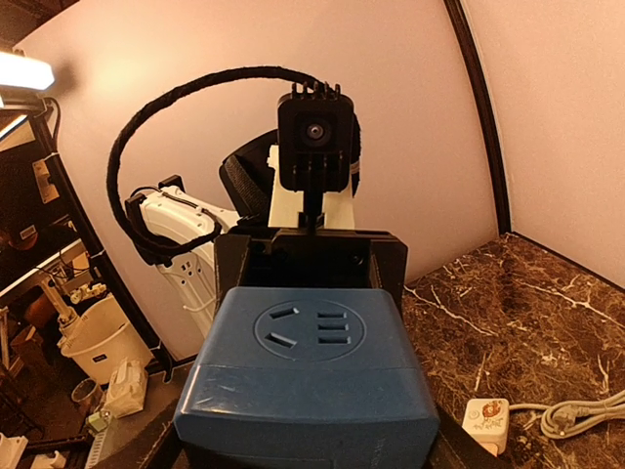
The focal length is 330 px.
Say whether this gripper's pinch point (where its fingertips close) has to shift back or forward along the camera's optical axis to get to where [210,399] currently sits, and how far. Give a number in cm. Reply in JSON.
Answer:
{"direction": "back", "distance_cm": 2.7}

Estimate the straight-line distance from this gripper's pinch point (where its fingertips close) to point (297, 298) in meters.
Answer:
0.03

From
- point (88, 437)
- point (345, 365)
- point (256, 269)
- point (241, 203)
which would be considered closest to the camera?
point (345, 365)

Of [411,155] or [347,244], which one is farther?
[411,155]

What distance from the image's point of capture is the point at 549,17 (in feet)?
1.38

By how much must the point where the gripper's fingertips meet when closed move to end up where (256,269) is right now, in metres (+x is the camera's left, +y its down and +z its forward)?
(0.026, -0.034, 0.085)

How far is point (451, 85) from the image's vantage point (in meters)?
0.72

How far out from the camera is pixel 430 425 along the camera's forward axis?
0.06m

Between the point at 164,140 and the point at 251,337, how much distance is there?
668 millimetres

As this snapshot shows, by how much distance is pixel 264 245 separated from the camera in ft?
0.60

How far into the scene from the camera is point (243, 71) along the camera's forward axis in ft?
0.53

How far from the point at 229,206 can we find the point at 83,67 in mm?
466

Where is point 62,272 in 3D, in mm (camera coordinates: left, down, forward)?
(681, 105, 778)

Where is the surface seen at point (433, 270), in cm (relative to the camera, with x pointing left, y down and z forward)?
(-34.3, 9.2, 84.0)

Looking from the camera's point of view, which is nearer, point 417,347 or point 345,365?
point 345,365

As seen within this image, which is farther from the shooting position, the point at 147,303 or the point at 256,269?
the point at 147,303

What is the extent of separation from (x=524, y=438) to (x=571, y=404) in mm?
82

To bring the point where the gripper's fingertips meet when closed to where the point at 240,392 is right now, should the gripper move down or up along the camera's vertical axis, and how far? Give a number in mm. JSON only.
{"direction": "up", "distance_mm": 16}

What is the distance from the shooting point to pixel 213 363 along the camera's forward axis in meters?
0.08

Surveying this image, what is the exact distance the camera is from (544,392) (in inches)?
15.25

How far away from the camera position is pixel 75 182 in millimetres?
634

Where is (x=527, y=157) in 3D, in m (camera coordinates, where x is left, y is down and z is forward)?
(-0.543, -0.187, 0.671)

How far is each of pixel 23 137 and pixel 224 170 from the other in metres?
0.72

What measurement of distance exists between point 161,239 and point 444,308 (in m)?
0.57

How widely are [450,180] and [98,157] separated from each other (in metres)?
0.84

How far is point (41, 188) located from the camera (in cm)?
67.9

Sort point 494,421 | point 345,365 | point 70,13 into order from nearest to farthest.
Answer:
point 345,365
point 494,421
point 70,13
